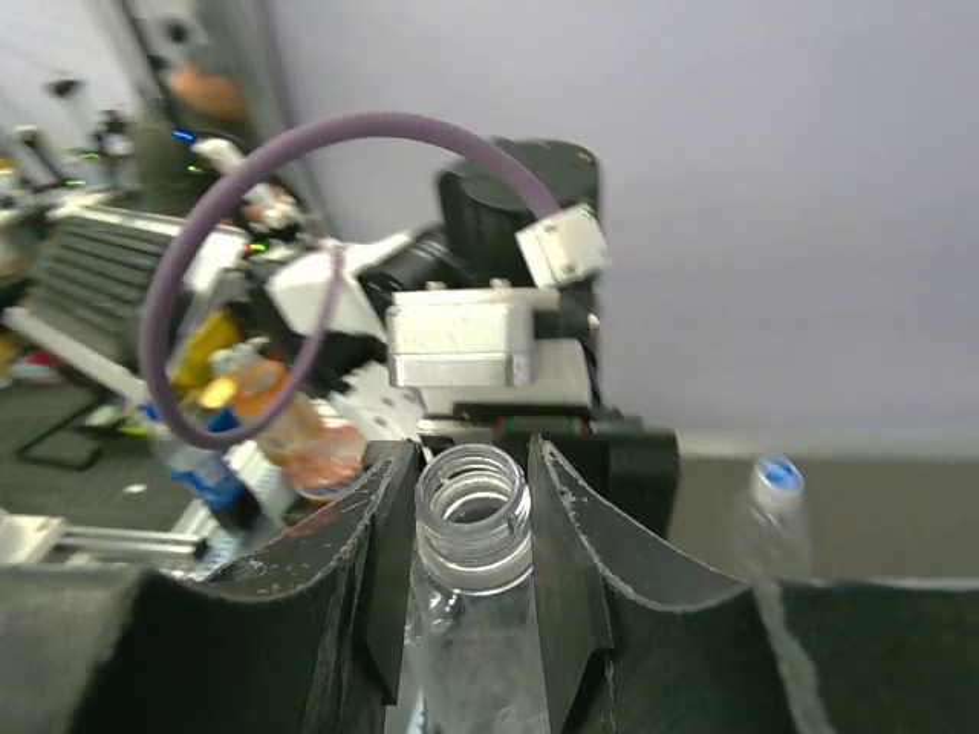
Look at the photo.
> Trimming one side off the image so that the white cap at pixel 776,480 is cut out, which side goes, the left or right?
right
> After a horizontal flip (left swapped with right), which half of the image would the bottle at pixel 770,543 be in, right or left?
left
